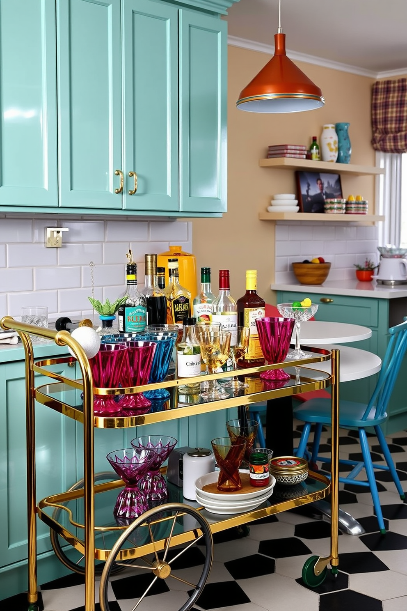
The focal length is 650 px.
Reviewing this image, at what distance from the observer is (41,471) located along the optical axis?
2328 millimetres

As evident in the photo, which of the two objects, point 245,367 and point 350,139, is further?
point 350,139

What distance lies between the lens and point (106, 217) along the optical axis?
3.02 m

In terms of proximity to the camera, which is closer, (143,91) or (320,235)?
(143,91)

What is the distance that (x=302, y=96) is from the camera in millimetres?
2512

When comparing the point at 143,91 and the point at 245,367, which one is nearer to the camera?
the point at 245,367

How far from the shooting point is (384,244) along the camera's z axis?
532 cm

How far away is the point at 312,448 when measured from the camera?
318 centimetres

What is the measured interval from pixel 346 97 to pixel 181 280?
2.56 m

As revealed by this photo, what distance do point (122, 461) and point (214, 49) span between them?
1.95 metres

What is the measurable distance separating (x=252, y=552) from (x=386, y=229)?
343 cm

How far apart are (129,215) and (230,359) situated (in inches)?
49.4

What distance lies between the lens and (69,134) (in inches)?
98.5

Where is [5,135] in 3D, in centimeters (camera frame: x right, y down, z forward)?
(-72, -62, 235)

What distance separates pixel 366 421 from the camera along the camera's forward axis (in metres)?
2.84

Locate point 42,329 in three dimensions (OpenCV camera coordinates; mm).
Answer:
(-454, 68, 1823)

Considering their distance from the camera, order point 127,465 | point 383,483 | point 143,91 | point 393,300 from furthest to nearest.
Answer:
point 393,300
point 383,483
point 143,91
point 127,465

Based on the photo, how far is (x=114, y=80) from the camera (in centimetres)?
262

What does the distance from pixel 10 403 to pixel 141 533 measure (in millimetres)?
688

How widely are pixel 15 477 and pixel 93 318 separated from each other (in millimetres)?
810

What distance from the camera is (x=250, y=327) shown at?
2.21 m

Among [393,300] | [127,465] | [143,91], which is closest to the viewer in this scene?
[127,465]

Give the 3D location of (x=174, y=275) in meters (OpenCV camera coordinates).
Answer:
(-0.12, -0.12, 2.59)
